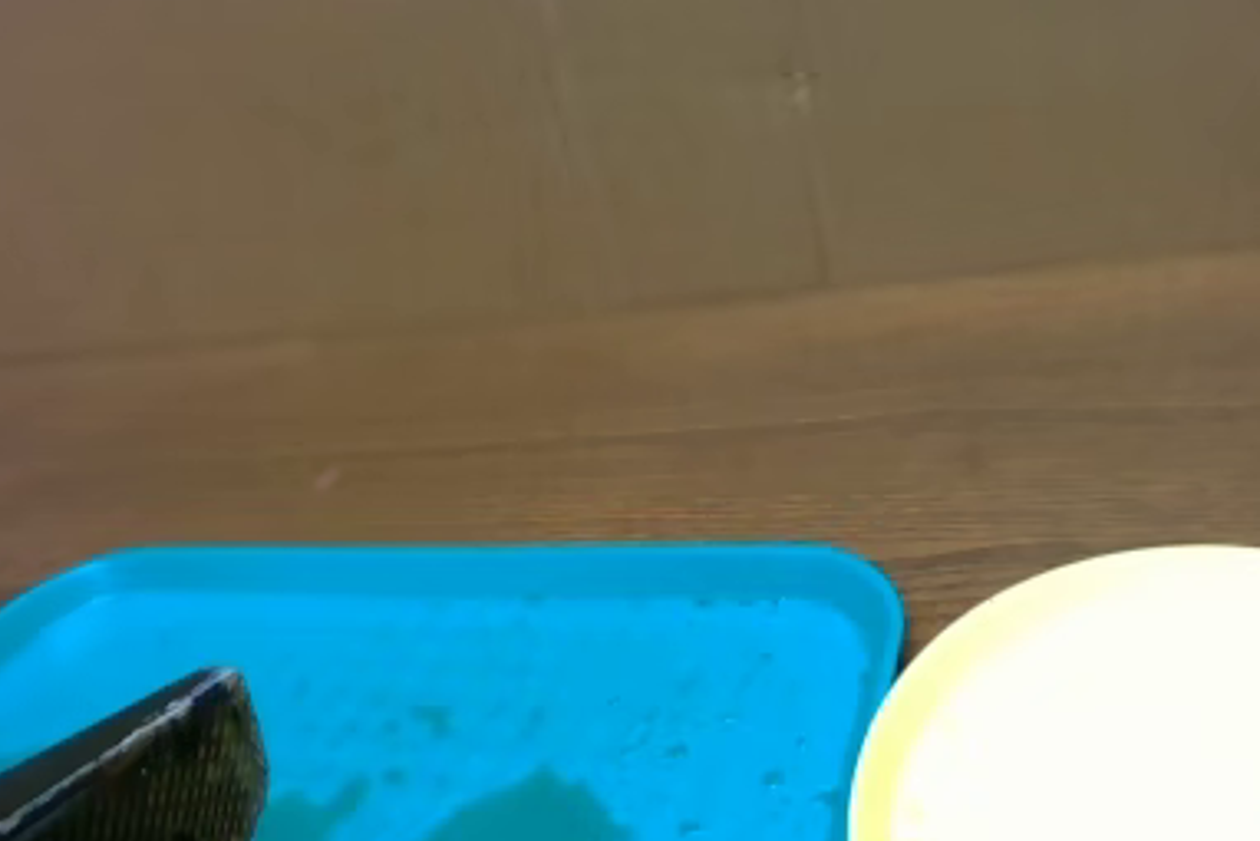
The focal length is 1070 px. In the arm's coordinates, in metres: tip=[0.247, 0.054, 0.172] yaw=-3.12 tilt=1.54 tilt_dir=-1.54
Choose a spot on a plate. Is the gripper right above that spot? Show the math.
Plate: at (1241, 743)
Going straight down, the gripper lands: below the picture
Offset right in the picture ≈ 0.094 m
Offset up in the picture ≈ 0.142 m
Picture right, in the arm's axes = (cos(yaw), sin(yaw)) = (cos(-3.12), sin(-3.12)) = (-1.000, -0.022)
Picture up, in the arm's axes = (-sin(yaw), cos(yaw)) = (0.022, -1.000)
Move = offset right × picture right + offset up × picture up = 0.094 × (-1.000, -0.022) + 0.142 × (0.022, -1.000) = (-0.091, -0.144) m
New position = tip + move = (0.247, 0.054) + (-0.091, -0.144) = (0.156, -0.090) m
Length of the move = √((-0.091)² + (-0.144)²) = 0.170 m
Lined up (within 0.02 m)? 0.170 ≥ 0.02, so no
